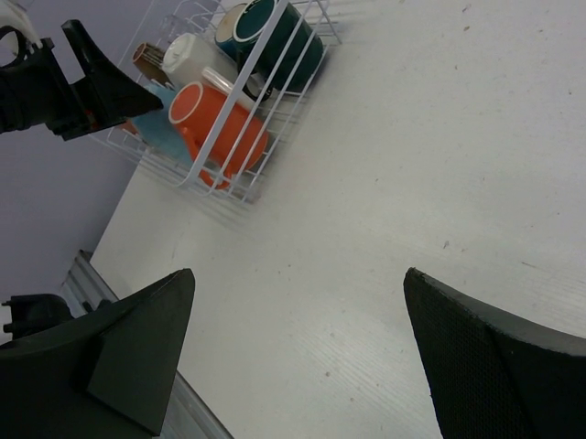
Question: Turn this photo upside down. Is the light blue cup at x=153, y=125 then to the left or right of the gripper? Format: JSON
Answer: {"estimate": "right"}

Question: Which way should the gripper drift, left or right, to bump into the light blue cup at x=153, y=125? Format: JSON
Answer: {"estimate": "left"}

